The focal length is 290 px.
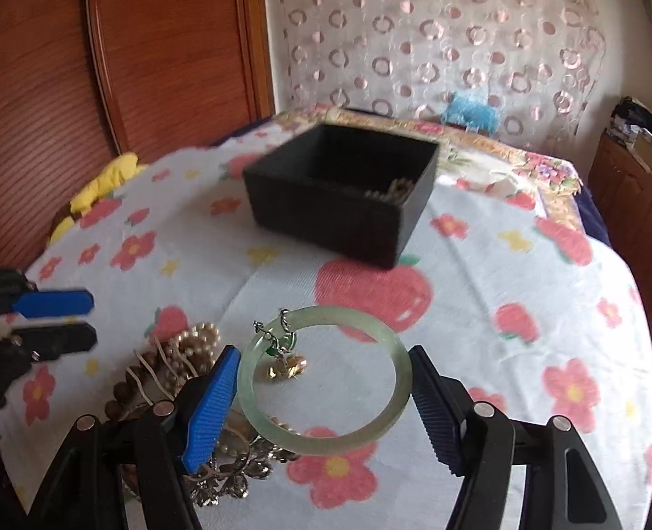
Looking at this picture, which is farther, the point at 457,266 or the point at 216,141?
the point at 216,141

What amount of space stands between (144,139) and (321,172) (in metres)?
0.841

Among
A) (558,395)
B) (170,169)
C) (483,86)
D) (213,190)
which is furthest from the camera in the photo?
(483,86)

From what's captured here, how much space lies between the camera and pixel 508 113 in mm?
1444

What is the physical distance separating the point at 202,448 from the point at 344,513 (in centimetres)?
8.2

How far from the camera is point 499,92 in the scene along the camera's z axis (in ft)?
4.592

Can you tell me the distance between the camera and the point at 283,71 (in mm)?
1906

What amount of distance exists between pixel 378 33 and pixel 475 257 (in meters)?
2.004

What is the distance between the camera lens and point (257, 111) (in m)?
1.277

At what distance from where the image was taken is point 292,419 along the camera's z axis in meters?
0.134

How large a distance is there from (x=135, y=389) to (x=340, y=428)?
12.6 centimetres

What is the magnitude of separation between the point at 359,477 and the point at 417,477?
2.9 cm

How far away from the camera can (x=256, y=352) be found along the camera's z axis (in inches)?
4.60

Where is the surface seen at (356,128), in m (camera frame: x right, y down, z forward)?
(0.030, -0.137, 0.268)

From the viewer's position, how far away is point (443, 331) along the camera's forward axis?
167 mm

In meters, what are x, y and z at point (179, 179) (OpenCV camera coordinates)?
(-0.196, -0.117, 0.343)

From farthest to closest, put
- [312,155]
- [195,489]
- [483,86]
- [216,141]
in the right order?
[483,86]
[216,141]
[312,155]
[195,489]

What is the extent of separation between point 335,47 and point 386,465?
7.388ft

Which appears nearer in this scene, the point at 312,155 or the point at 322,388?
the point at 322,388

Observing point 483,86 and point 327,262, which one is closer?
point 327,262

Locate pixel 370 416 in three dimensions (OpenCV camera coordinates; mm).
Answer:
(23, 77, 133)

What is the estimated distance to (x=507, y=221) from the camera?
244 mm

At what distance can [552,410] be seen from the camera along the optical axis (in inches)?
4.62
